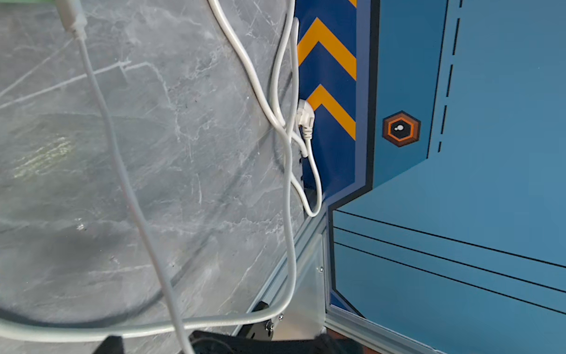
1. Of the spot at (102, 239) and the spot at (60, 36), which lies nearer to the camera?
spot at (60, 36)
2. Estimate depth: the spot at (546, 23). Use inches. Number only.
13.7
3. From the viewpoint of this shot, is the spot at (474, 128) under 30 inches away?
yes
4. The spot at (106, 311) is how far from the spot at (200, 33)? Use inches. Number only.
8.0
